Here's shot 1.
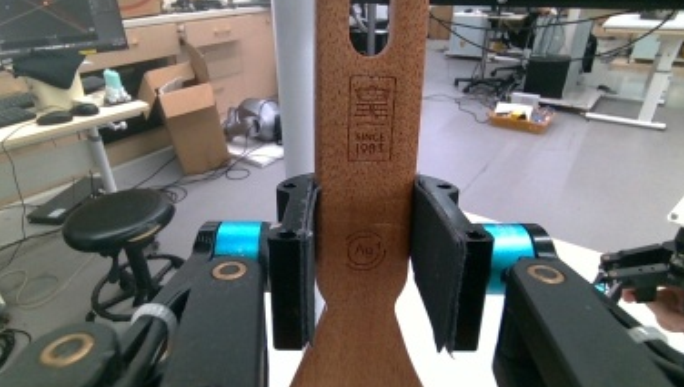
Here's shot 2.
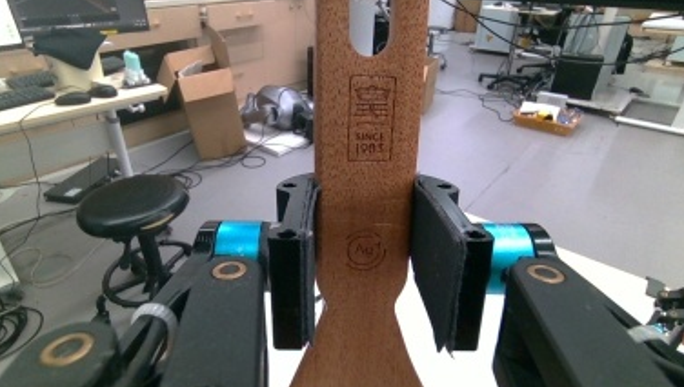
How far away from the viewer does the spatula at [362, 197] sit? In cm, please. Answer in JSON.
{"estimate_cm": 9.1}
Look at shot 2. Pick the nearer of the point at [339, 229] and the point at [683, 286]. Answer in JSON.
{"estimate": "point at [339, 229]"}
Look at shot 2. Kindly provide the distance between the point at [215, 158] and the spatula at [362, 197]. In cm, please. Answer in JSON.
{"estimate_cm": 239.8}
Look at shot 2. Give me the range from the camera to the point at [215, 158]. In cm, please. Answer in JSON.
{"estimate_cm": 235.3}
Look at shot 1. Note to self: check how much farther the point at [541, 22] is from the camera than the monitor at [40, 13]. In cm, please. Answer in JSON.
{"estimate_cm": 209.2}
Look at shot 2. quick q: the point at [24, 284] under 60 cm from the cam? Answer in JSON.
{"estimate": false}
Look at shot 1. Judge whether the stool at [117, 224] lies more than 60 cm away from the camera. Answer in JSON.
{"estimate": true}
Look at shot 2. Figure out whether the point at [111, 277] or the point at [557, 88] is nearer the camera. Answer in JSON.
{"estimate": "point at [111, 277]"}
